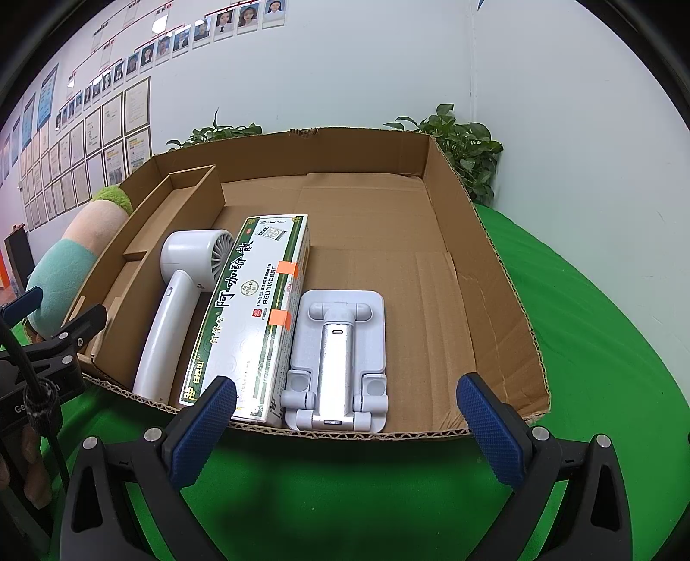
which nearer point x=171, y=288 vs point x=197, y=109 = Point x=171, y=288
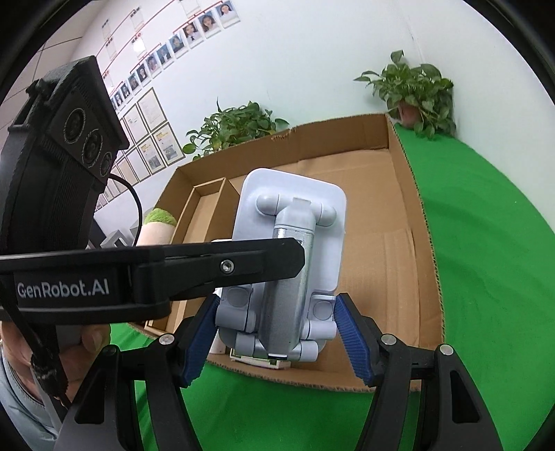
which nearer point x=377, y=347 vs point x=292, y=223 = Point x=377, y=347
